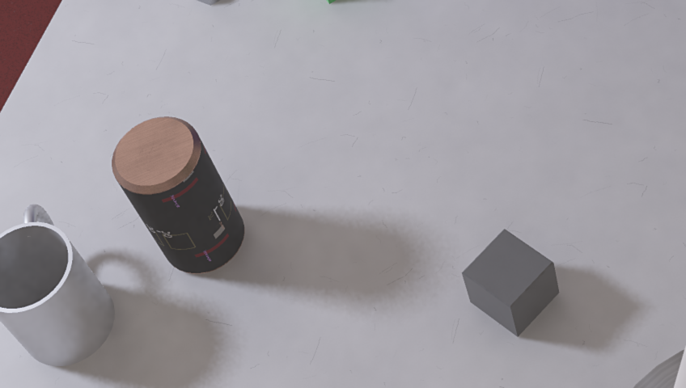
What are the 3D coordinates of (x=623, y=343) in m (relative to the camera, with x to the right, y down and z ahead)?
(0.193, 0.103, 0.963)

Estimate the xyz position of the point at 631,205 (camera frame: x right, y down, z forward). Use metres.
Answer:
(0.210, 0.009, 1.020)

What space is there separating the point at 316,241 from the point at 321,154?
0.262 ft

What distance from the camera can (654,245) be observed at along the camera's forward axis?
39.32 inches

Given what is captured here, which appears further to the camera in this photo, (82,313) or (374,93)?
(374,93)

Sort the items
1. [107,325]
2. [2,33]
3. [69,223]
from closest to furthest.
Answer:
[107,325] < [69,223] < [2,33]

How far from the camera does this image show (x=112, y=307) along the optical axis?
1.063 meters

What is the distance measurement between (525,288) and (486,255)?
0.038m

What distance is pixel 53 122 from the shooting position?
3.891ft

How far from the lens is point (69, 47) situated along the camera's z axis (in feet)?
4.033

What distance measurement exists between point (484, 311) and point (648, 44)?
10.35 inches

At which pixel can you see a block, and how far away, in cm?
(510,282), 95.6 cm

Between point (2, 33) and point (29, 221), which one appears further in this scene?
point (2, 33)

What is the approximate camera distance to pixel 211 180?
1.005 meters

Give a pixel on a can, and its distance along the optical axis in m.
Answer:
[179,194], 0.980 m

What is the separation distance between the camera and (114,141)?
45.68 inches

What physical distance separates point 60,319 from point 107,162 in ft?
0.611

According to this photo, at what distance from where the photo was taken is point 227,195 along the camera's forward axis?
3.418 feet

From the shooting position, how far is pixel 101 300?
1.042 metres
